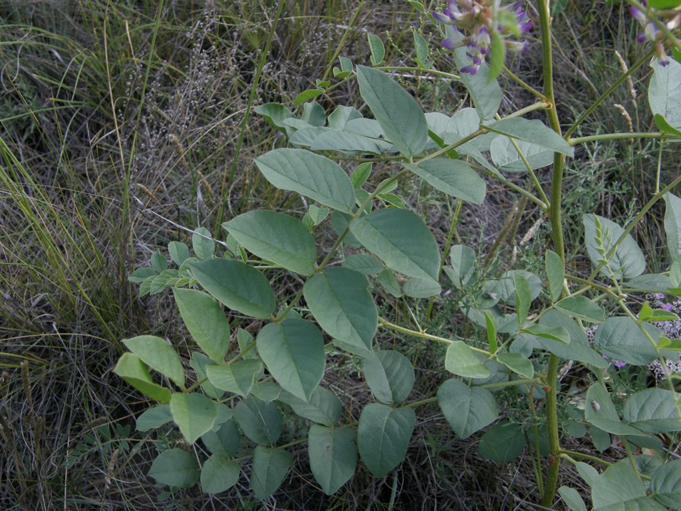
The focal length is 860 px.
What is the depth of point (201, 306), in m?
0.322
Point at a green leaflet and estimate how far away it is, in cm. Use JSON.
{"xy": [308, 176], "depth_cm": 32.4}
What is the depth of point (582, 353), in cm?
36.3
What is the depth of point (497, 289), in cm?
48.2
